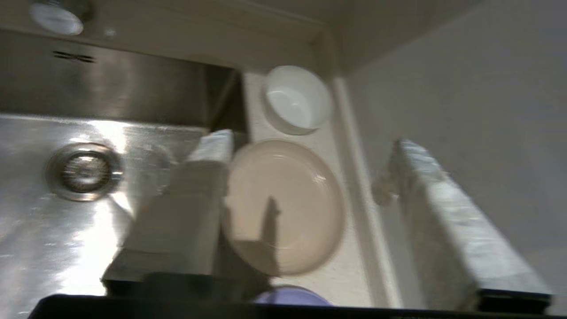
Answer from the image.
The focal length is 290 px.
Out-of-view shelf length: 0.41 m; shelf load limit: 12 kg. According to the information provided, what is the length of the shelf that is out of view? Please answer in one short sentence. The length of the shelf is 0.41 m.
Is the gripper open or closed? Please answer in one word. Open
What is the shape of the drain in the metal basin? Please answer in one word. Round
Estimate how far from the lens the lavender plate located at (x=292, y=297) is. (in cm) roughly 36.2 centimeters
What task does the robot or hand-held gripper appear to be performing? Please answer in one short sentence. It appears to be handling dishes beside a kitchen sink.
